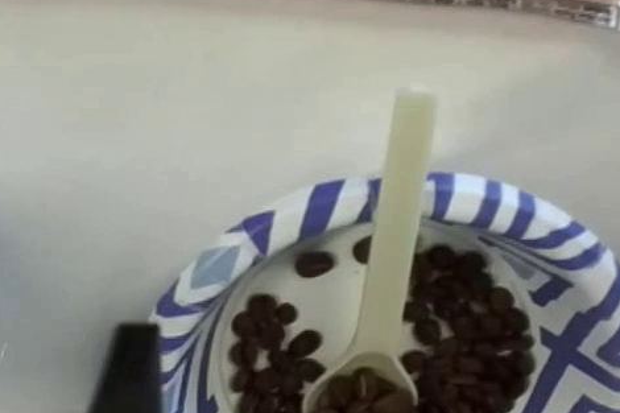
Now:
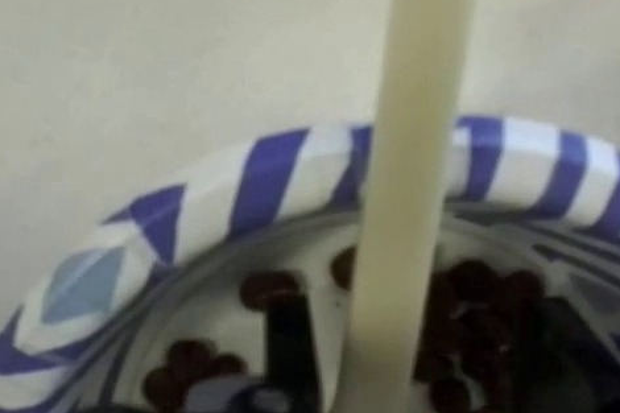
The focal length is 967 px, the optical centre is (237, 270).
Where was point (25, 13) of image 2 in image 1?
[171, 100]
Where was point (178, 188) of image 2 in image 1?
[270, 213]
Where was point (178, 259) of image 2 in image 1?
[269, 252]
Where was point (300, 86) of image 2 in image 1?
[336, 141]
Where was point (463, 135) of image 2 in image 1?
[431, 184]
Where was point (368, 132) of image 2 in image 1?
[378, 183]
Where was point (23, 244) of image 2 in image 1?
[161, 236]
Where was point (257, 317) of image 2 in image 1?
[306, 281]
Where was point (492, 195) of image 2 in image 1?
[448, 216]
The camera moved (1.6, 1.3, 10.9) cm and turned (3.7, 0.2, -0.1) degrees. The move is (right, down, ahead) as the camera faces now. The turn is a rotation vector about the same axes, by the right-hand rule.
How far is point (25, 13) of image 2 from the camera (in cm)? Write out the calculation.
In image 1: (171, 100)
Lens distortion: small
With the camera's turn undone = (171, 100) rotated by (-3.7, -0.2, 0.1) degrees = (168, 164)
Shift in y = 164 - 13 = 151 px
Pixels from centre = 164 - 270 = -106 px
Depth = (focal length * move down - pixels from centre * move ahead) / shift = (967 * 1.3 - (-106) * 10.9) / 151 = (1257.1 - (-1155.4)) / 151 = 2412.5 / 151 = 16.0 cm
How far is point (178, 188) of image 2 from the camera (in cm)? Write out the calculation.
In image 1: (270, 213)
Lens distortion: small
With the camera's turn undone = (270, 213) rotated by (-3.7, -0.2, 0.1) degrees = (267, 276)
Shift in x = 267 - 178 = 89 px
Pixels from centre = 267 - 237 = 30 px
Depth = (focal length * move right - pixels from centre * move ahead) / shift = (967 * 1.6 - 30 * 10.9) / 89 = (1547.2 - 327) / 89 = 1220.2 / 89 = 13.7 cm
